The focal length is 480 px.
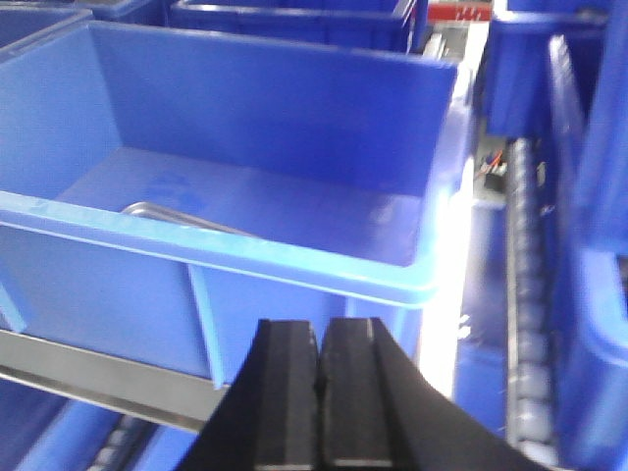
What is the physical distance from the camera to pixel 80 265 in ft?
1.103

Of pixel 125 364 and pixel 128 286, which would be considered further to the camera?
pixel 125 364

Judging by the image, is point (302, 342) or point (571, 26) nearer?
point (302, 342)

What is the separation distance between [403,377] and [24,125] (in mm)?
563

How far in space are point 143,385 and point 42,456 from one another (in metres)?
0.464

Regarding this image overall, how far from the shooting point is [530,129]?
2.261ft

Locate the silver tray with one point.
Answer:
[172,217]

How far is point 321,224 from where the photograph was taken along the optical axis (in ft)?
1.785

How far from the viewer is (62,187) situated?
59.5cm

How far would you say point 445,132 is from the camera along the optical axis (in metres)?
0.379

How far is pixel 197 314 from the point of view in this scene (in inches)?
13.18

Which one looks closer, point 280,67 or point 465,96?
point 465,96

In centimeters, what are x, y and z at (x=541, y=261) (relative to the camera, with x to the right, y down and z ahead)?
(24.1, 4.5, 51.8)

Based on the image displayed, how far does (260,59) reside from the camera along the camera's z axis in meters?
0.547

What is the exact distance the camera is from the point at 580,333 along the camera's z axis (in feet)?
0.869

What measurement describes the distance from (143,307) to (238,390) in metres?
0.281

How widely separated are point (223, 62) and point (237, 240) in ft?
1.134

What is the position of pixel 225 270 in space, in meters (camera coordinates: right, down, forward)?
(-0.051, 0.029, 0.279)
